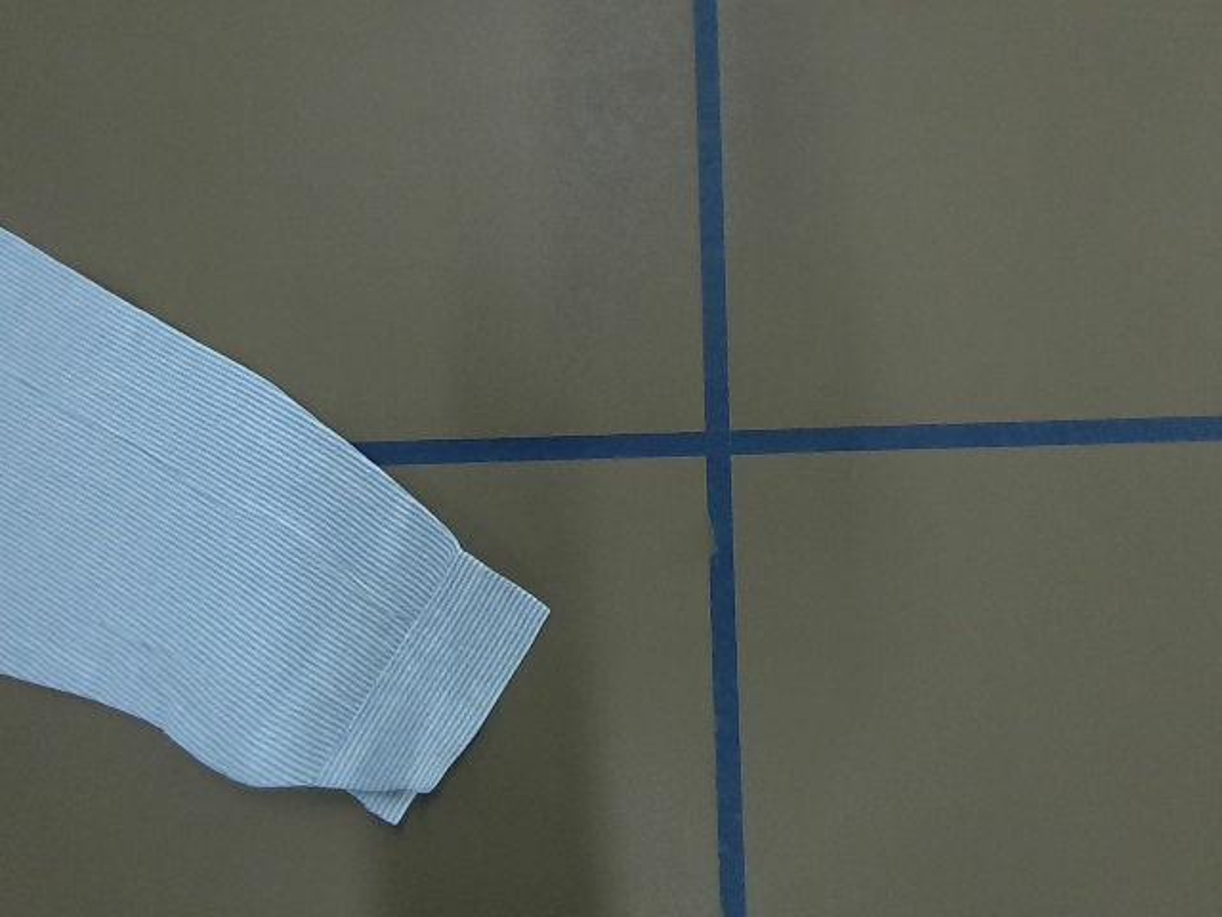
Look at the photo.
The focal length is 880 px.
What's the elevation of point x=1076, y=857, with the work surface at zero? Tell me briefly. It's 0 millimetres up.
